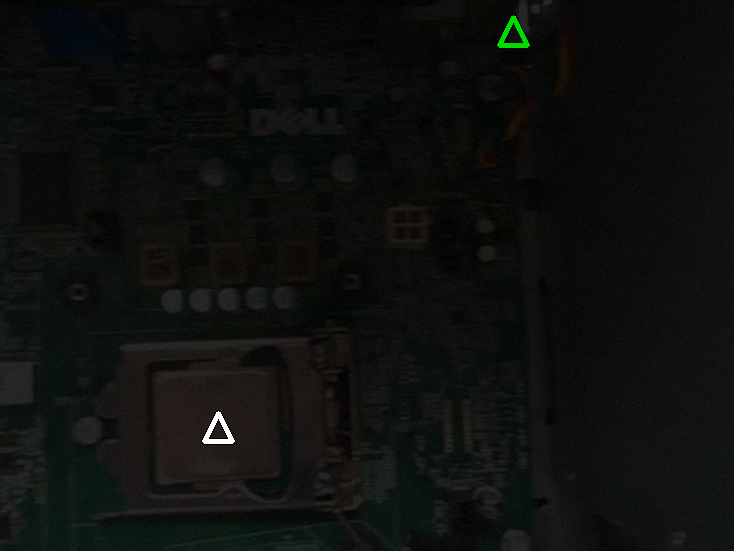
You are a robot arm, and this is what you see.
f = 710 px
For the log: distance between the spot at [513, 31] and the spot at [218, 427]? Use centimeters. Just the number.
14.0
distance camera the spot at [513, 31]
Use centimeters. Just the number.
20.6
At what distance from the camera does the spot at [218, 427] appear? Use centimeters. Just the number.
18.9
